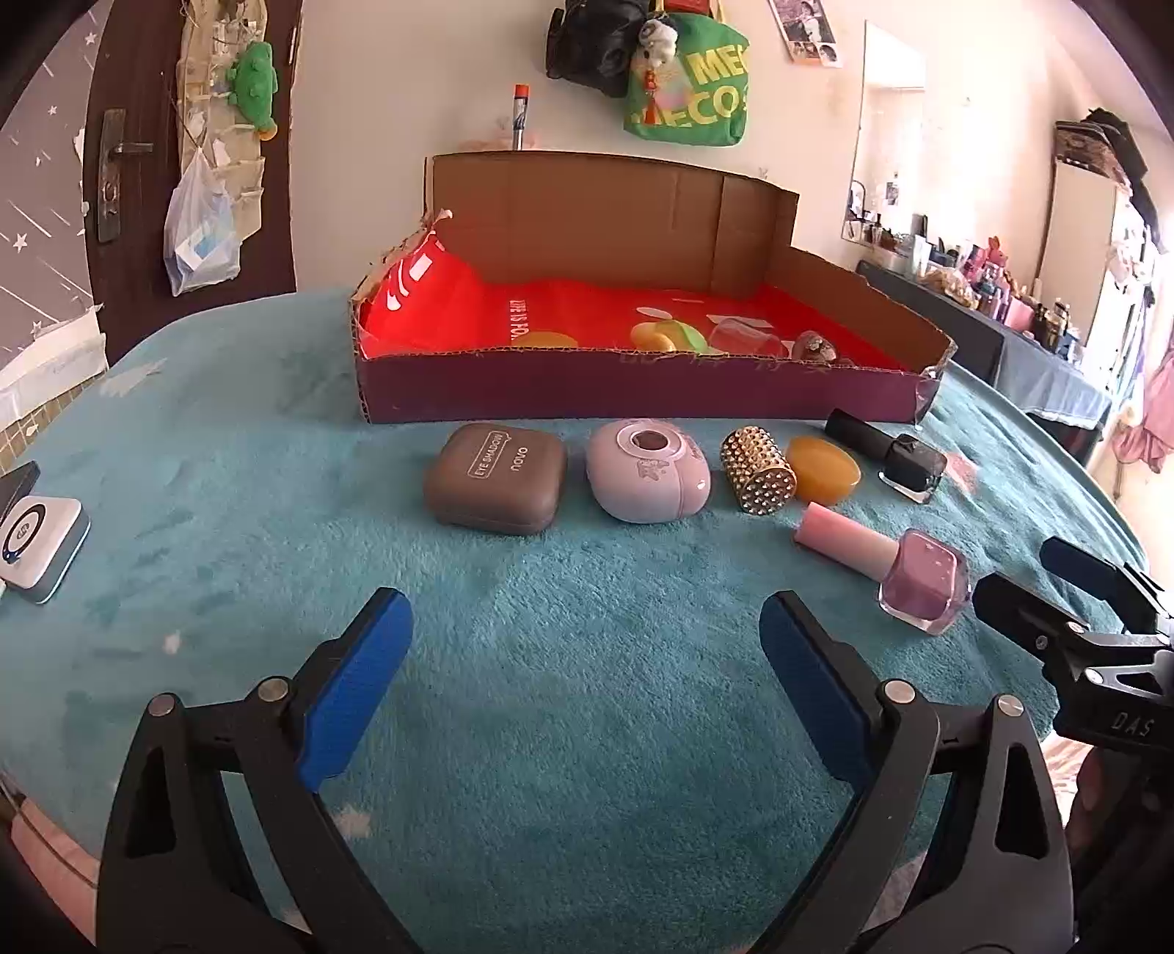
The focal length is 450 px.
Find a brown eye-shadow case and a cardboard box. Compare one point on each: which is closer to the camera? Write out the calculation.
Brown eye-shadow case: at (496, 478), depth ≈ 15.4 cm
Cardboard box: at (632, 390), depth ≈ 21.1 cm
Depths: 15.4 < 21.1
Answer: brown eye-shadow case
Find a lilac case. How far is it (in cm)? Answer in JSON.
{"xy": [646, 470], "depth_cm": 15.8}
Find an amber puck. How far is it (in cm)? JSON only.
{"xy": [824, 470], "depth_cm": 17.8}
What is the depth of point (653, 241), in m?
0.410
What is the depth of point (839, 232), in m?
1.176
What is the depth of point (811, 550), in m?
0.160
